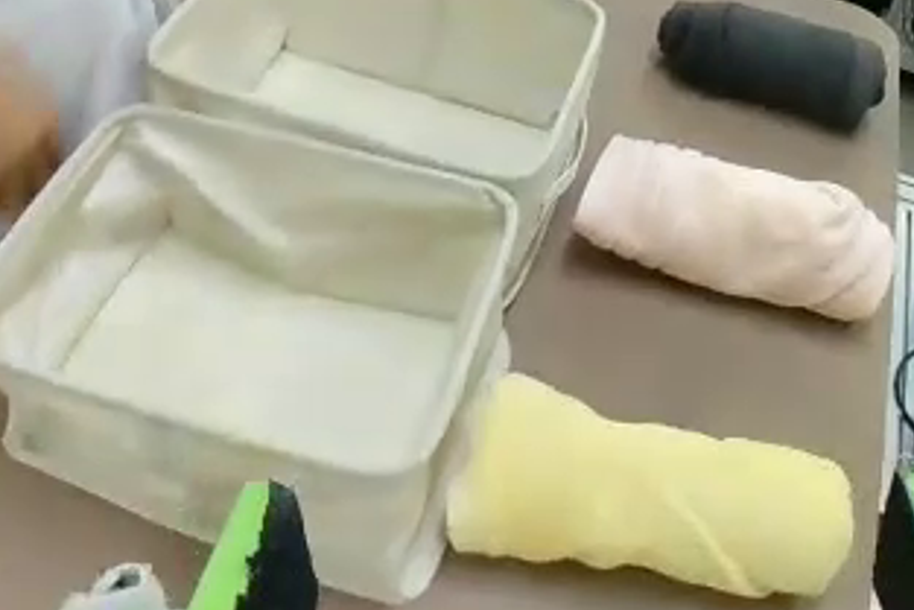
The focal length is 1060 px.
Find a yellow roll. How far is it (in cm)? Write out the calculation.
Pixel: (649, 488)
Endpoints: (469, 461), (855, 525)
Apparent span = √((855 - 469)² + (525 - 461)²) = 391 px
True span ≈ 22.5 cm
Depth = focal length × true span / apparent span = 1060 × 22.5 / 391 = 61.0 cm
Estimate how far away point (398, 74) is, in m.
0.87
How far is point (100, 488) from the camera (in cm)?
57.2
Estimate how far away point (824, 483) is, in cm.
59.3
